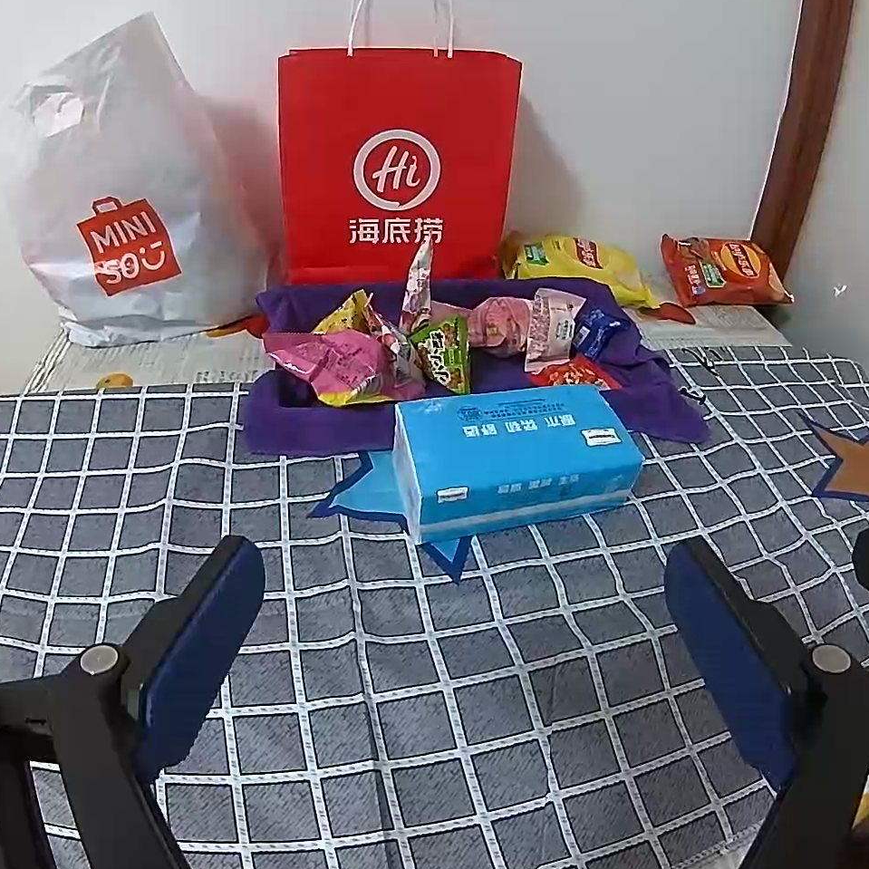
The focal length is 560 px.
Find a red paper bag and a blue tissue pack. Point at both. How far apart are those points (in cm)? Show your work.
Red paper bag: at (398, 162), depth ≈ 50.7 cm
Blue tissue pack: at (516, 461), depth ≈ 34.8 cm
Gap in the image plane ≈ 28.3 cm
Depth gap = 50.7 - 34.8 = 15.9 cm
Distance = sqrt(gap in the image plane^2 + depth gap^2) = sqrt(28.3^2 + 15.9^2) = 32.5 cm
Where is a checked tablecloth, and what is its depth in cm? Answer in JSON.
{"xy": [384, 715], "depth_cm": 25.9}
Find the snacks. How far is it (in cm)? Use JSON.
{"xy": [439, 343], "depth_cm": 47.0}
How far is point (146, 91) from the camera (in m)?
0.358
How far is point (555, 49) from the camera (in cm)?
56.0
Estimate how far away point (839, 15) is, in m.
0.511
